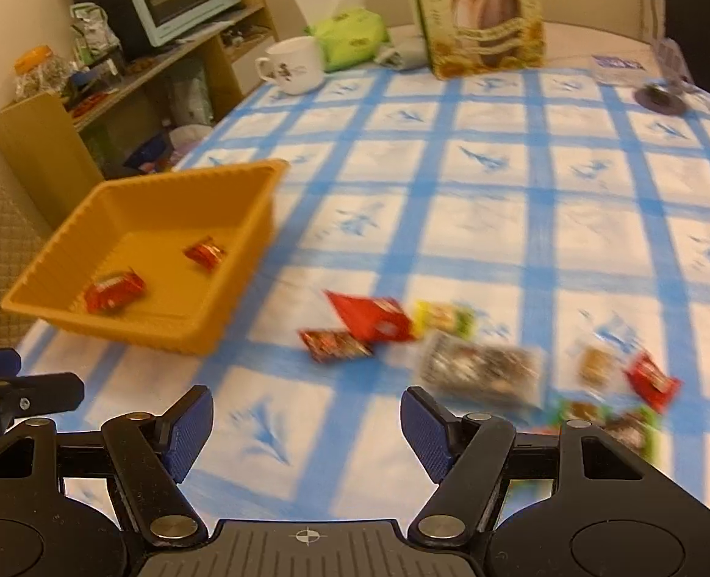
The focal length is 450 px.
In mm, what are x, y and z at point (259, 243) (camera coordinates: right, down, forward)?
(-87, -41, 409)

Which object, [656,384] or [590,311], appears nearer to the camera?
[656,384]

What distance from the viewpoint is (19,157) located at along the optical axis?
0.93 metres

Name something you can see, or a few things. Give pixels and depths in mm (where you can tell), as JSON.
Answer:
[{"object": "green tissue pack", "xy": [348, 35], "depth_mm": 717}, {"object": "clear packet", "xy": [482, 371]}, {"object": "orange tray", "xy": [64, 316], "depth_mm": 328}]

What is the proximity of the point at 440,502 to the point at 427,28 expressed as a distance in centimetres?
65.6

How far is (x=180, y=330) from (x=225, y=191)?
0.20 meters

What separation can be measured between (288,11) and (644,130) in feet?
4.22

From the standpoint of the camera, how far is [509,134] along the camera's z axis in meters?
0.49

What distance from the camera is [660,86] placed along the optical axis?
1.681 feet

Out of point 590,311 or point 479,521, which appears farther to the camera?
point 590,311

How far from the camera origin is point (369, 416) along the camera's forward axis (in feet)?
0.96

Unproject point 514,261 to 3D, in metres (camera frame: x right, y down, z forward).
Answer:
(0.132, -0.022, 0.360)

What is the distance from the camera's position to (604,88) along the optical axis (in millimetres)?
545

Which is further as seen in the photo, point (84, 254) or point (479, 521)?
point (84, 254)

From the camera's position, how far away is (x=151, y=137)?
126.0 centimetres

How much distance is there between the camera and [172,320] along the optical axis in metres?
0.39

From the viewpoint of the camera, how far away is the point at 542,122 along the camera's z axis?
0.50 m

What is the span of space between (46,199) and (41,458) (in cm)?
127.4
